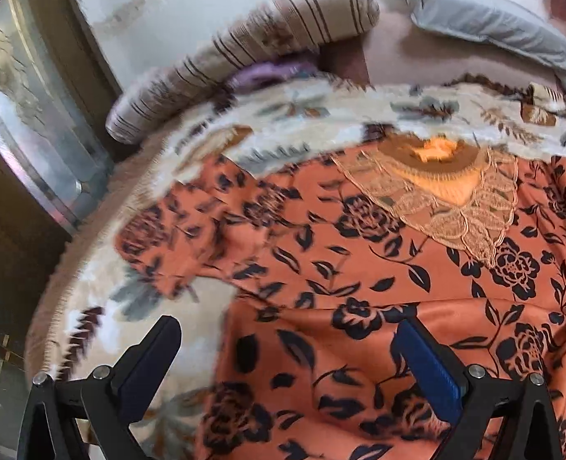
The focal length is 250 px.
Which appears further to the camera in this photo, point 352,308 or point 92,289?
point 92,289

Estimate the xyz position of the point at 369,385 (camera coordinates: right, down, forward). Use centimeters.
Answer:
(5.0, 8.9, 12.0)

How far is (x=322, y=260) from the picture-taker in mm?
229

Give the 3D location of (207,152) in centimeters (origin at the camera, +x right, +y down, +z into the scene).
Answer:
(-14.2, -14.6, 44.6)

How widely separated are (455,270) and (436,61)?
21.29 inches

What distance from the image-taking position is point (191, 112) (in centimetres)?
58.4

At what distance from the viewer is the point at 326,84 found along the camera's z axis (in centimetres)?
51.2

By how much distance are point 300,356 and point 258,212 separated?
16.6cm

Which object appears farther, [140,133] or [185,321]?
[140,133]

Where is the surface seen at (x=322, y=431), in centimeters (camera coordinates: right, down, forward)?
(2.6, 13.5, 12.9)

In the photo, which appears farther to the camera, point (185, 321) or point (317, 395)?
point (185, 321)

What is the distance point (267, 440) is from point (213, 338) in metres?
0.10

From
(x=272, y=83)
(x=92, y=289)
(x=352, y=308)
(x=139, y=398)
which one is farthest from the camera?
(x=272, y=83)

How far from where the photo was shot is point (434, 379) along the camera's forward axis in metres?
0.07

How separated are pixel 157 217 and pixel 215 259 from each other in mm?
91

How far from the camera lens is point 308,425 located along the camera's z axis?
134mm

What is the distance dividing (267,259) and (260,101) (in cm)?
44.3

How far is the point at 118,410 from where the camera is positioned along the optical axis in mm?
49

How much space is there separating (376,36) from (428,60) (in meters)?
0.14

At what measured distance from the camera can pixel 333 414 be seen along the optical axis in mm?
119

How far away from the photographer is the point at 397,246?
224 millimetres

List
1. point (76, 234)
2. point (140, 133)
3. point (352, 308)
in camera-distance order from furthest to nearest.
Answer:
point (140, 133)
point (76, 234)
point (352, 308)

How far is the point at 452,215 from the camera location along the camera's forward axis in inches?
9.00
